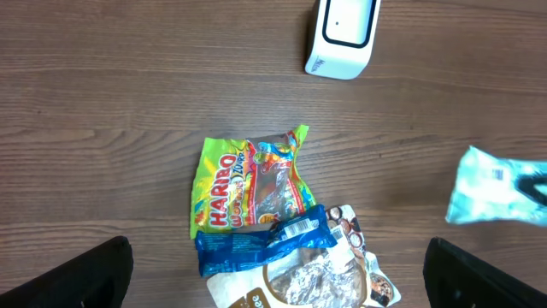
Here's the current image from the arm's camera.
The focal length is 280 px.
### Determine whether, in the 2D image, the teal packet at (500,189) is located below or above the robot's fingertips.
above

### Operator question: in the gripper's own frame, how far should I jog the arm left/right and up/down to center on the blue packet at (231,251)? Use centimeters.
5.5 to the left; 19.9 down

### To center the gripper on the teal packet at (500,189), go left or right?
right

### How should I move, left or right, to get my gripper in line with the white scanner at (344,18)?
right

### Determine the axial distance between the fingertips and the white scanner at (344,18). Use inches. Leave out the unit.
14.4

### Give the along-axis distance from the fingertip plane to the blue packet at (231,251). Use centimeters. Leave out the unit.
19.6

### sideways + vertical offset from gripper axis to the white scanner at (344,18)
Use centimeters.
10.0 to the right; 7.3 up

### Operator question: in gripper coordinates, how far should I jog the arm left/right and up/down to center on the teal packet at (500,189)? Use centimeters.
23.9 to the right; 8.8 down

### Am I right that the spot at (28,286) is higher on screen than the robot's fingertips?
no

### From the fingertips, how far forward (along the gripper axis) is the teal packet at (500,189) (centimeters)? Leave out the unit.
17.4

